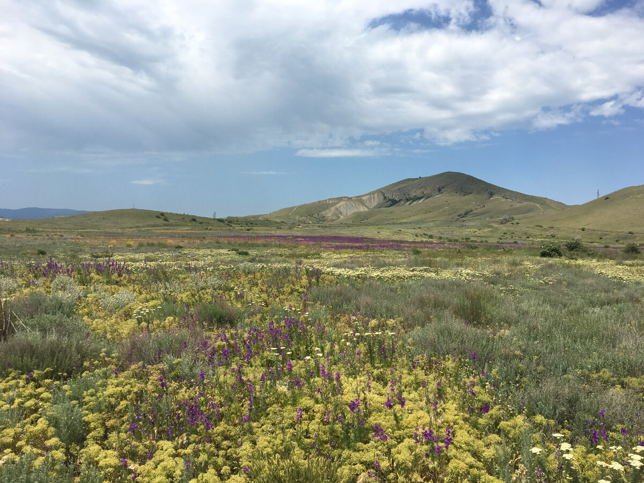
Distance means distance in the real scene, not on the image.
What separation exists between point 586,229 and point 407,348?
3670 inches

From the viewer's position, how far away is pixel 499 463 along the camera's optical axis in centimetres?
288

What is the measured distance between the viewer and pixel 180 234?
53.5 metres

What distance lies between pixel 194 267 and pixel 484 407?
13.0 meters

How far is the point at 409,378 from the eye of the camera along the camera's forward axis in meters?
4.29

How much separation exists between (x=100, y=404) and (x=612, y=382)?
255 inches

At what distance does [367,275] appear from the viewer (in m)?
12.2

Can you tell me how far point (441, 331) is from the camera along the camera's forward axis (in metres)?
5.50

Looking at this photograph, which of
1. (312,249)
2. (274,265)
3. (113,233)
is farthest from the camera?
(113,233)

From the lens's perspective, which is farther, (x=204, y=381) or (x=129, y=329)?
(x=129, y=329)

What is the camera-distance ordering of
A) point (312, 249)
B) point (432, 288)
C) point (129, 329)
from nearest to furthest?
point (129, 329), point (432, 288), point (312, 249)

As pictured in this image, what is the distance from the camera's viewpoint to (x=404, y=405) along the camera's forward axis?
3691 mm

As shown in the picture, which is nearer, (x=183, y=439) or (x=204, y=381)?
(x=183, y=439)

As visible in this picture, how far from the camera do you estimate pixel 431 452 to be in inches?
117

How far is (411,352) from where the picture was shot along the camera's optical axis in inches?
198

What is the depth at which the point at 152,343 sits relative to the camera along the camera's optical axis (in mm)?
4926

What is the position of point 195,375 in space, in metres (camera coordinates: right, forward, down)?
(-1.78, 4.27, 1.87)

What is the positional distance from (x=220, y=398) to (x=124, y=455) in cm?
107

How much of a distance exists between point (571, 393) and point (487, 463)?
5.17 ft

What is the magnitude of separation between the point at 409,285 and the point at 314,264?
6.78 meters

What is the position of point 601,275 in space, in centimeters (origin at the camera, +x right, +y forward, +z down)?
(1232, 1345, 150)

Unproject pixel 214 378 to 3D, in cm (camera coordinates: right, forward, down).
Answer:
(-148, 419, 187)

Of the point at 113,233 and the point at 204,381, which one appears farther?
the point at 113,233
